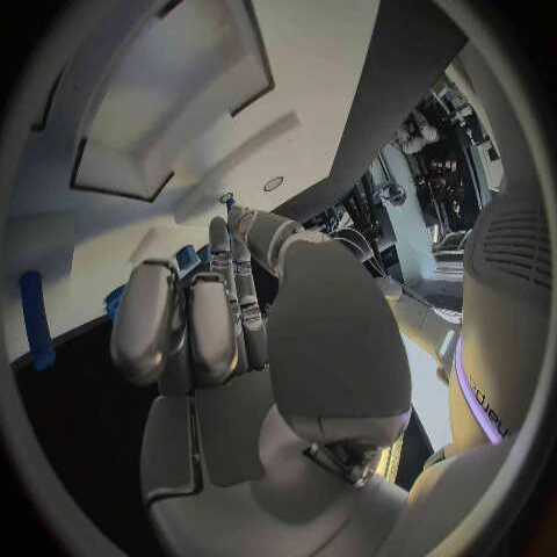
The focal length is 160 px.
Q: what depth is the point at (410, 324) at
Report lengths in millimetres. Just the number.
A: 356
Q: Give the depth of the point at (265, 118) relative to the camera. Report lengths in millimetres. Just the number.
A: 76
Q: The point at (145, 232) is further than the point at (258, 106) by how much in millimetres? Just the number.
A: 37
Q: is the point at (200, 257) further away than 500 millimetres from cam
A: No.
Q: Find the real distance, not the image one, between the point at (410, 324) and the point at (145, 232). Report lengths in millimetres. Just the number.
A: 587
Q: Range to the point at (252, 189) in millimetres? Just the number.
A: 144
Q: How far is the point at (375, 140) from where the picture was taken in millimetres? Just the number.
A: 171
